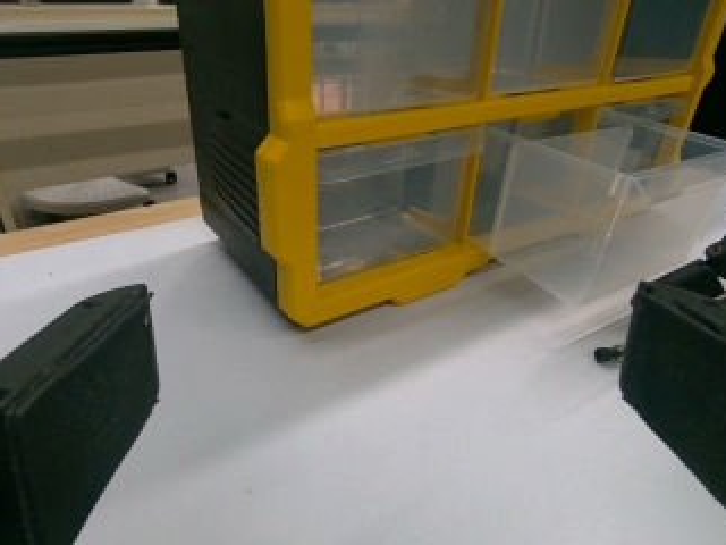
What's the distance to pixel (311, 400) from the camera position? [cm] 24.3
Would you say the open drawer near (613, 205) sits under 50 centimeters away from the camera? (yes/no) yes
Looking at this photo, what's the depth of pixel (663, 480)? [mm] 216
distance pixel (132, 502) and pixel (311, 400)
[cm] 9.0
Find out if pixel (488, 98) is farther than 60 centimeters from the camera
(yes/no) no
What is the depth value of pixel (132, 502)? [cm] 19.0
